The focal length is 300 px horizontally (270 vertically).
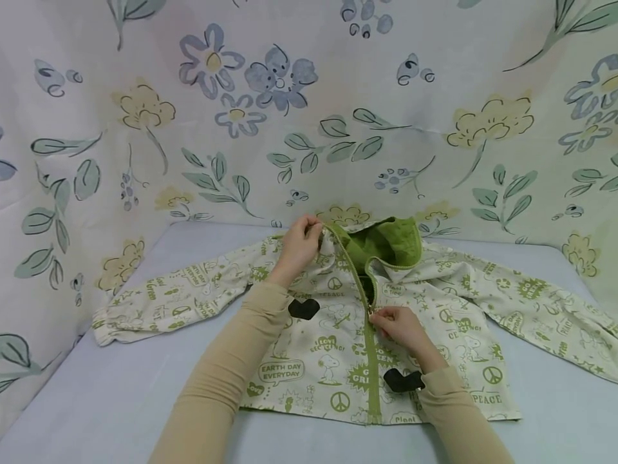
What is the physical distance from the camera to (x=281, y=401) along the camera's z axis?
18.65 inches

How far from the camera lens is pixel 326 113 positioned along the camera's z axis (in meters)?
0.530

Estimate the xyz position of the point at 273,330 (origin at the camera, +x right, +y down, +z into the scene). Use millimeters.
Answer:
(-48, 148, 417)

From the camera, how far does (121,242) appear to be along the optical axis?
0.649 m

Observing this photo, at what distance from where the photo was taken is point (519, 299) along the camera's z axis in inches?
21.88

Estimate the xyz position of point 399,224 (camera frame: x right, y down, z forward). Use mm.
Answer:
(178, -16, 577)

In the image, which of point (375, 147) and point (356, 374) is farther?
point (375, 147)

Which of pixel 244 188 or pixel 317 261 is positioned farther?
pixel 244 188

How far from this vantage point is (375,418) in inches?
17.59

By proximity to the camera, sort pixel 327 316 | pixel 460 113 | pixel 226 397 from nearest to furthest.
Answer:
1. pixel 226 397
2. pixel 460 113
3. pixel 327 316

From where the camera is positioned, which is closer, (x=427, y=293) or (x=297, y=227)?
(x=297, y=227)

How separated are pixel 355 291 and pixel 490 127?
1.322 ft

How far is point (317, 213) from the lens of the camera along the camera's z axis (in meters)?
0.745

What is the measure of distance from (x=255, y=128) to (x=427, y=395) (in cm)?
56.5

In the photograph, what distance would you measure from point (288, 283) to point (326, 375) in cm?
19.2

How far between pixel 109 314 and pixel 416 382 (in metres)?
0.552

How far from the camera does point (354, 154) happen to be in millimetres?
597

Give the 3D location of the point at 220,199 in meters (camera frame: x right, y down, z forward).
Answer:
(-0.209, -0.087, 0.746)

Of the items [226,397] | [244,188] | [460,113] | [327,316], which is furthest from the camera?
[244,188]

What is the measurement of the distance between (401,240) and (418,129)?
234mm

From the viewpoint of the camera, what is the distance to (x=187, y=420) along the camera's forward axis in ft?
1.076

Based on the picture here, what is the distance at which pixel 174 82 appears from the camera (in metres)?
0.524

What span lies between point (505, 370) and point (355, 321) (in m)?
0.267
